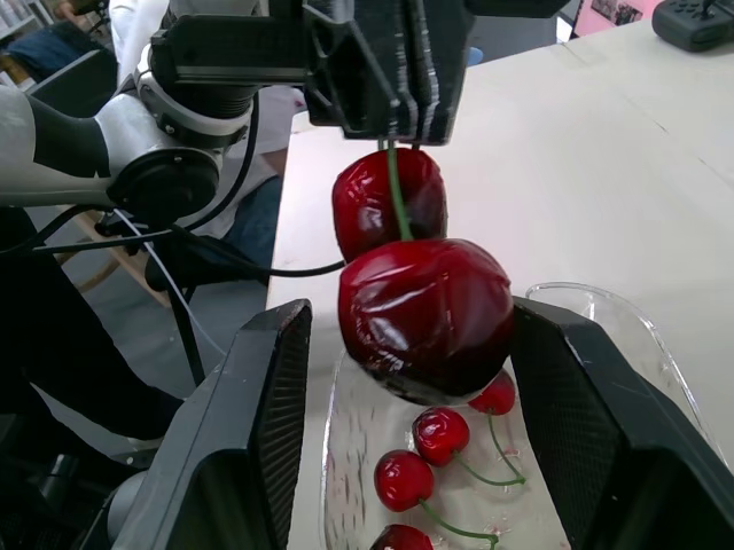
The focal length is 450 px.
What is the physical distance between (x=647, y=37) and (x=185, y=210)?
1.946 ft

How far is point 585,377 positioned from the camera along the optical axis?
0.065 m

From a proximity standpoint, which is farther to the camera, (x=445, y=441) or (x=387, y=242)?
(x=445, y=441)

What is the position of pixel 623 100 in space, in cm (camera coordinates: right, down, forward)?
(27.3, -18.8, 47.4)

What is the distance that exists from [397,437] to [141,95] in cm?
24.9

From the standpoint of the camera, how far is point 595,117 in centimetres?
46.6

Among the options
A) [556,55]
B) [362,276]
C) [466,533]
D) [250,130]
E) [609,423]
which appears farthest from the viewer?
[556,55]

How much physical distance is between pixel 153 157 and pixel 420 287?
0.783ft

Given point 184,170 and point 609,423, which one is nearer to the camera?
point 609,423

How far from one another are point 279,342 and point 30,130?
0.806ft

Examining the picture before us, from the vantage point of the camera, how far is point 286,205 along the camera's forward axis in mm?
506

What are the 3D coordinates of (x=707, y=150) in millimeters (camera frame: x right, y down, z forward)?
(295, -109, 386)

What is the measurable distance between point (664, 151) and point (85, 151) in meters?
0.455

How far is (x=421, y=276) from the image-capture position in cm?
7.6

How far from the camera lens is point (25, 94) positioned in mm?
244

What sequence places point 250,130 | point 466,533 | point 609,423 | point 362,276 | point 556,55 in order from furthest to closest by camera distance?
point 556,55 → point 250,130 → point 466,533 → point 362,276 → point 609,423

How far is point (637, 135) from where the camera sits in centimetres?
42.6

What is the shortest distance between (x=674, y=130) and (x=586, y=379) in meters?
0.461

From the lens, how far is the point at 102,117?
10.67 inches

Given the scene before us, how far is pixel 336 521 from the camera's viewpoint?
0.250m

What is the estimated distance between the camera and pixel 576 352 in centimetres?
6.9

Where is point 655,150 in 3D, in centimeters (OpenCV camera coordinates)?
(26.2, -11.4, 40.5)

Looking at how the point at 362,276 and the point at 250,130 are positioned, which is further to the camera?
the point at 250,130
